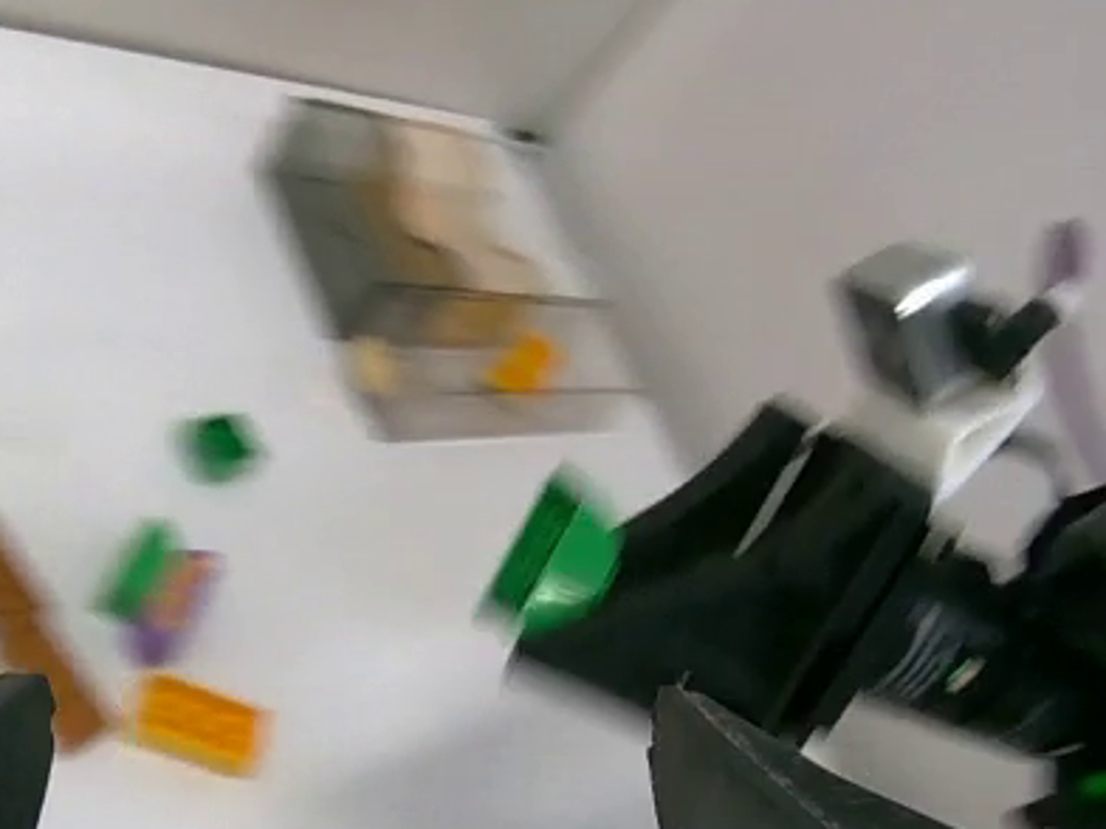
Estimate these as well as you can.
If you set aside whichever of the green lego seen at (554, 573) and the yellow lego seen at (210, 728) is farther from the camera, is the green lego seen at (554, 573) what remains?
Yes

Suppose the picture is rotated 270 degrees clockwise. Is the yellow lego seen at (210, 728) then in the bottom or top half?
Bottom

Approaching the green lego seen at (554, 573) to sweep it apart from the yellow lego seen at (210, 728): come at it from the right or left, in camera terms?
Left

